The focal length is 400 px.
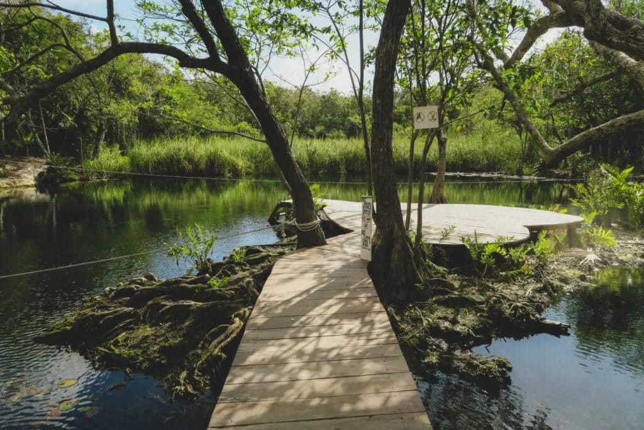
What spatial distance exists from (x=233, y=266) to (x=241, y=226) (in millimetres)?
4485

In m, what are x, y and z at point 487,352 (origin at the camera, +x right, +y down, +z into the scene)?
(1.79, 1.48, 4.29)

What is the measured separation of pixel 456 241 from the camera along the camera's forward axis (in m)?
6.24

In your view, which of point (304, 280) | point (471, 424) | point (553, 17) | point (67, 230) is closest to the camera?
point (471, 424)

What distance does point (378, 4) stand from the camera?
21.9 ft

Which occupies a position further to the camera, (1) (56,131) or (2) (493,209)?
(1) (56,131)

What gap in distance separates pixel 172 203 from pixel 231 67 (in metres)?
11.0

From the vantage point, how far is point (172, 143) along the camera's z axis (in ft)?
78.4

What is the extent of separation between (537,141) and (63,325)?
20.7 feet

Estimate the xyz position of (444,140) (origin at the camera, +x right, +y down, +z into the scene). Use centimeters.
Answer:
(281, -172, 910)

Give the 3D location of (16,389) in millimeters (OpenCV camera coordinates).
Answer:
(-2884, 1646, 3746)

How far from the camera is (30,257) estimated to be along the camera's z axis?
26.2 ft

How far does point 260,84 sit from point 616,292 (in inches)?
277

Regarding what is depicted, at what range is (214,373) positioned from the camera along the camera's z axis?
378cm

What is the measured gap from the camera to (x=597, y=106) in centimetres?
1628

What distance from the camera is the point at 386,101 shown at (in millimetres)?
4590

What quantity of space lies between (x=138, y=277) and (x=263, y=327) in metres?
3.29

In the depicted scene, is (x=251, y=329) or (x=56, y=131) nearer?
(x=251, y=329)

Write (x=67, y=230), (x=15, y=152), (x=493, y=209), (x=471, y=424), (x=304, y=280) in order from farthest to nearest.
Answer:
1. (x=15, y=152)
2. (x=67, y=230)
3. (x=493, y=209)
4. (x=304, y=280)
5. (x=471, y=424)

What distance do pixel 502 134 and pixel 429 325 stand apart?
22.2 m

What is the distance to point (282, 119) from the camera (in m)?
17.0

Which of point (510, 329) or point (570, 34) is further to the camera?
point (570, 34)

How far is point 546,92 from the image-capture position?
16953 millimetres
